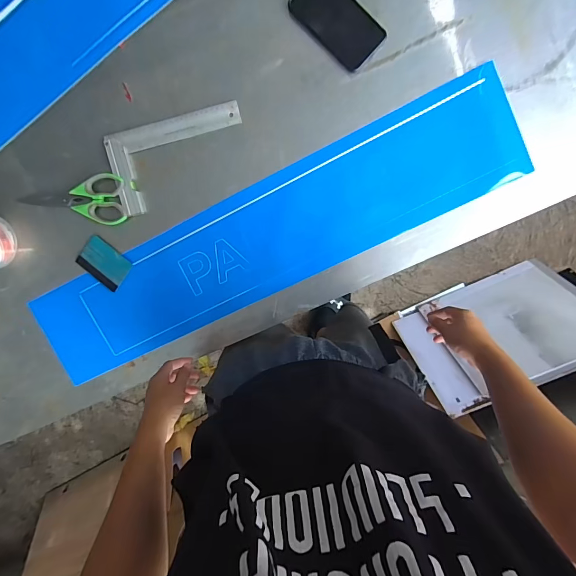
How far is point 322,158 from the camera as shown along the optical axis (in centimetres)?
63.6

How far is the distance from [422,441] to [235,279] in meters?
0.465

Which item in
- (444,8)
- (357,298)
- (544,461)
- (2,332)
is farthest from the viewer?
(357,298)

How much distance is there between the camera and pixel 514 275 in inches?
51.29

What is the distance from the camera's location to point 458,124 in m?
0.604

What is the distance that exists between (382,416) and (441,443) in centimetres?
5.5

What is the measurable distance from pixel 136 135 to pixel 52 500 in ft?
5.599

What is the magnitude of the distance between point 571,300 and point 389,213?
90.3 centimetres

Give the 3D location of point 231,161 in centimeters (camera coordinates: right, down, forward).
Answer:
(-10.4, -23.3, 65.0)

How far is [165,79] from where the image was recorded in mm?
646

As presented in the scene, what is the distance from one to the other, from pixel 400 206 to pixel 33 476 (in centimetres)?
200.6

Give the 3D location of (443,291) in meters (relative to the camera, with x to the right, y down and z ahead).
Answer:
(0.610, 0.012, 1.392)

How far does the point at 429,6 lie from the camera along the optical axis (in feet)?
1.881

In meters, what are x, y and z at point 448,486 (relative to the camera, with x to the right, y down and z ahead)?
(0.113, 0.140, 0.250)

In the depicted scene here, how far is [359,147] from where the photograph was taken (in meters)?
0.627

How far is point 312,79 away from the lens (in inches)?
24.39

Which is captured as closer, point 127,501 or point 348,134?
point 127,501

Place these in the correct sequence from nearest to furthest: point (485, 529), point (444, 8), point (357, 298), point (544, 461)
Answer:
point (485, 529) → point (544, 461) → point (444, 8) → point (357, 298)

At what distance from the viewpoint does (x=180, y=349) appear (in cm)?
74.6

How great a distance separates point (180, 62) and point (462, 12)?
0.483 m

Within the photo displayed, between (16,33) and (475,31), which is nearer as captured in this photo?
(475,31)

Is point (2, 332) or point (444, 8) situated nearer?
point (444, 8)

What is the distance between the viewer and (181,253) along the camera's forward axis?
68.4 centimetres
